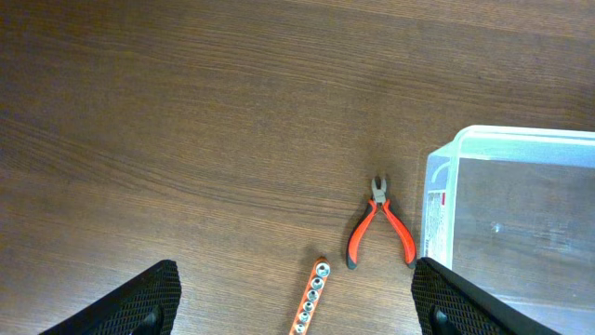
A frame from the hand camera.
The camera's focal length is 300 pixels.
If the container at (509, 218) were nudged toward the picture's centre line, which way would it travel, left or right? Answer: left
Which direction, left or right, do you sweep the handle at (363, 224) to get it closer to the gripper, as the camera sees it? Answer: left
